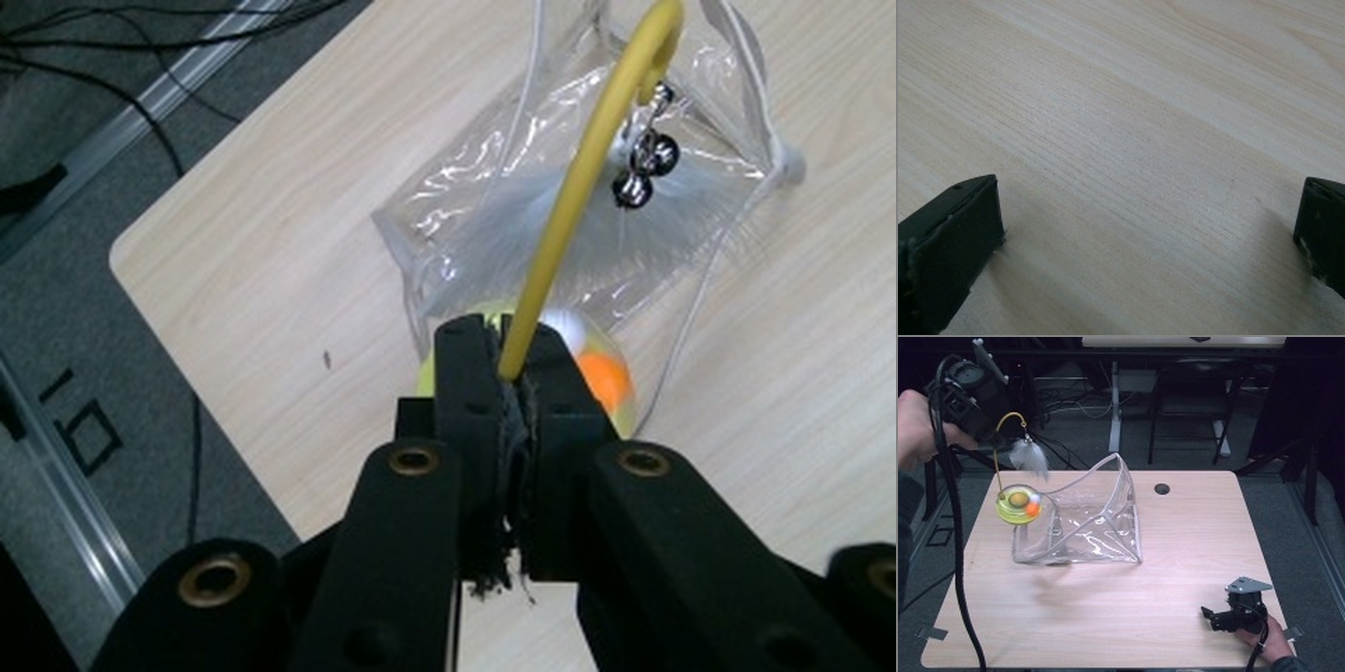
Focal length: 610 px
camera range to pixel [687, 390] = 46.1 cm.
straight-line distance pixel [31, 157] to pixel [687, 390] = 147.7 cm.
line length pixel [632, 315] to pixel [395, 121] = 25.4 cm.
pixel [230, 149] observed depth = 54.4 cm.
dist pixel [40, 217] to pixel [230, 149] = 104.5 cm.
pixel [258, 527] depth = 117.1 cm.
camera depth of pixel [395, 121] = 51.8 cm.
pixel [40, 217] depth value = 131.4 cm.
